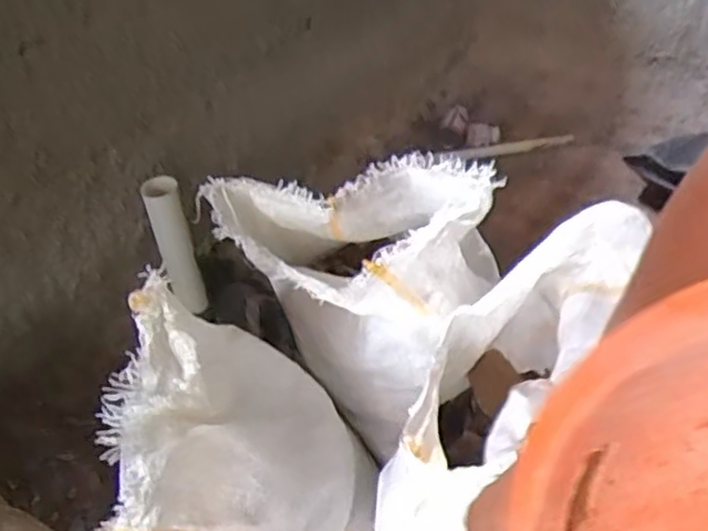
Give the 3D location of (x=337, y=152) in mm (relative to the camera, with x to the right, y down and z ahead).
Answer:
(-37, -264, 1628)

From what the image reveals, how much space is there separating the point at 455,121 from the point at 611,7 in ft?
1.449

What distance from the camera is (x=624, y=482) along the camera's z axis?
425mm

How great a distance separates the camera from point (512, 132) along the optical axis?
168.0cm

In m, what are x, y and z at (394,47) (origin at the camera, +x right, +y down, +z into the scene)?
(0.093, -0.502, 1.608)

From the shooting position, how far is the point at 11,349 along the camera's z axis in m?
1.071

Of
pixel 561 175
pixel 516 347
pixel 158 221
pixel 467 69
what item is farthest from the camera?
pixel 467 69

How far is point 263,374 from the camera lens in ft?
2.559

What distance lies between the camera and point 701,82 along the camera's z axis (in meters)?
1.574

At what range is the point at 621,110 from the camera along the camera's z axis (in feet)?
5.558

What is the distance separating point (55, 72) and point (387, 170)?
522 millimetres

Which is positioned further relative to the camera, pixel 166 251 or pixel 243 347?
pixel 166 251

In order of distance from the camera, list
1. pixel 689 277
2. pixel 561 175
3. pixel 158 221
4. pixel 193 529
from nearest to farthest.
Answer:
pixel 689 277 < pixel 193 529 < pixel 158 221 < pixel 561 175

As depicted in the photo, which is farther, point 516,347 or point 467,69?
point 467,69

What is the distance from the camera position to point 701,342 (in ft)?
0.932

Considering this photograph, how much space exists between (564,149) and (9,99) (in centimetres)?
120.0

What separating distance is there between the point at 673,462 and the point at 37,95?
0.942 m

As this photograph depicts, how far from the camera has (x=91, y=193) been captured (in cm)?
110.5

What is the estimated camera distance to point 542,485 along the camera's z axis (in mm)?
385

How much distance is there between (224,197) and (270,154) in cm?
69.4

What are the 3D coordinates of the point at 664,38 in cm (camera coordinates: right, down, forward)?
(69.1, -50.6, 156.0)

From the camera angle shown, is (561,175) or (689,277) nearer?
(689,277)

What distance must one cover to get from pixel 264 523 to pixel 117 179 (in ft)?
2.183
